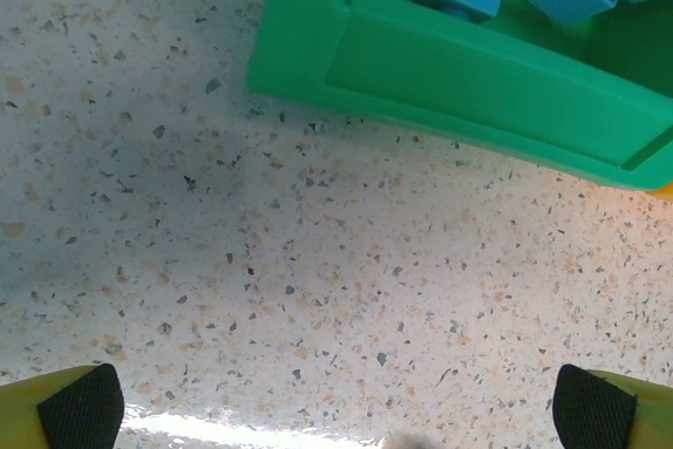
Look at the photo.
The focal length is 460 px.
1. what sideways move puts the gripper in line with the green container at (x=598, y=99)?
right: 2.4 inches
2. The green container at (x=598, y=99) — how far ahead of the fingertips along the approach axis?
1.7 inches
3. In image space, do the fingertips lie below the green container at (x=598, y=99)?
yes
